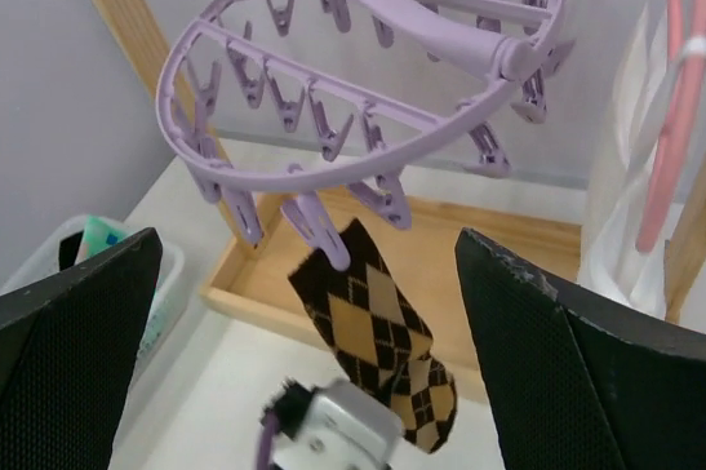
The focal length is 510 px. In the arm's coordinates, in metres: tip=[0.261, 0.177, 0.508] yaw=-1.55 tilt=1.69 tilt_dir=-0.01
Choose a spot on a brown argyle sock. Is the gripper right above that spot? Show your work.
Brown argyle sock: pixel (377, 337)
Going straight down, the gripper lands at: (378, 411)
Offset right in the image ≈ -0.005 m
Offset up in the image ≈ 0.077 m
Image right, in the arm's axes = (cos(yaw), sin(yaw)) = (cos(-1.55), sin(-1.55)) = (0.021, -1.000)
Image up, in the arm's axes = (-sin(yaw), cos(yaw)) = (1.000, 0.021)
Move = offset right * image right + offset up * image up = -0.005 * (0.021, -1.000) + 0.077 * (1.000, 0.021) = (0.077, 0.007) m
New position = tip + move = (0.261, 0.177) + (0.077, 0.007) = (0.338, 0.184) m
Distance to move = sqrt(0.077^2 + 0.007^2) = 0.077 m
Lined up (within 0.02 m)? 0.077 >= 0.02, so no
